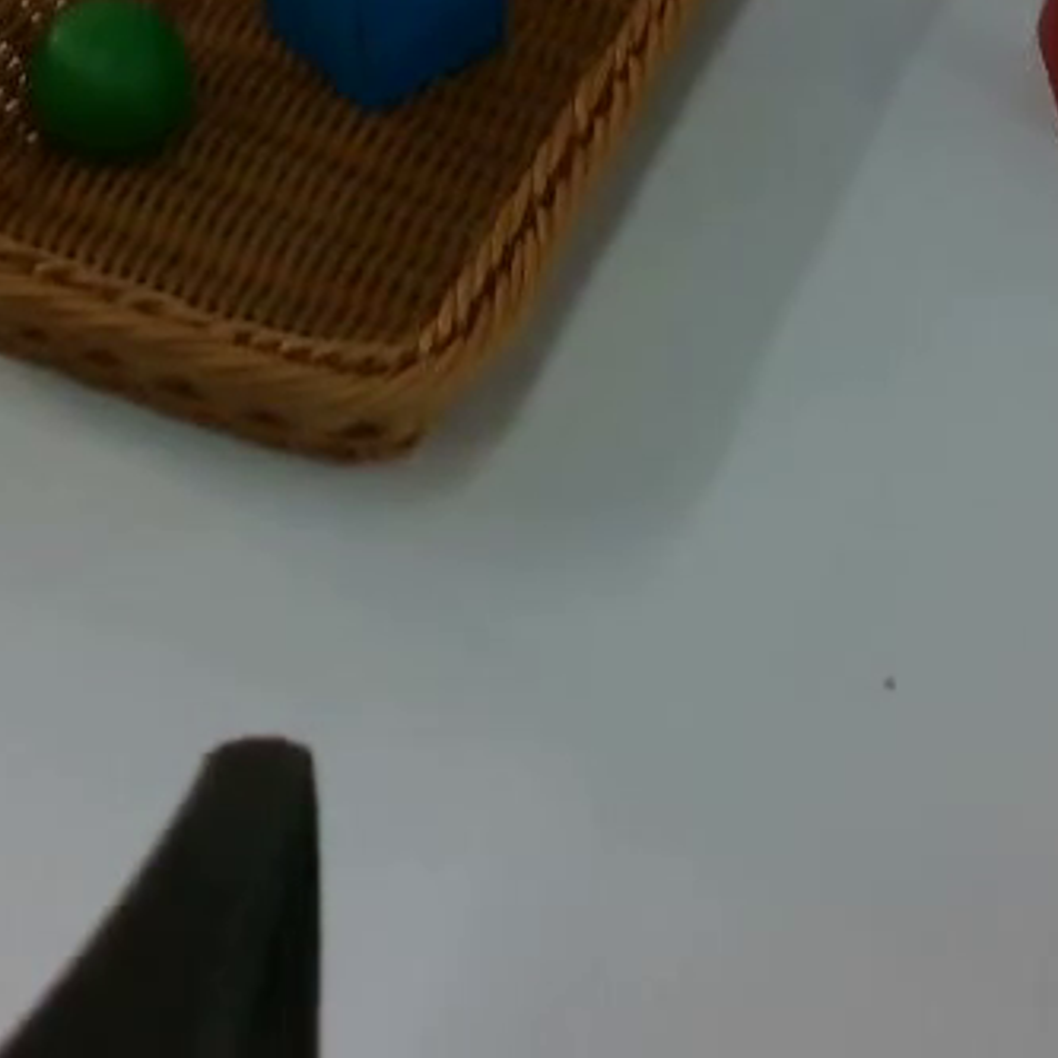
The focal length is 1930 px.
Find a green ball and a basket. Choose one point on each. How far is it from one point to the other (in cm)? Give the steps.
Green ball: at (109, 71), depth ≈ 51.1 cm
Basket: at (300, 281), depth ≈ 50.4 cm
Difference across the image ≈ 7.5 cm
Depth difference = 51.1 - 50.4 = 0.7 cm
Straight-line distance = sqrt(difference across the image^2 + depth difference^2) = sqrt(7.5^2 + 0.7^2) = 7.5 cm
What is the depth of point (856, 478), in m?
0.477
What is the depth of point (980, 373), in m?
0.499
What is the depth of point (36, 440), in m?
0.487
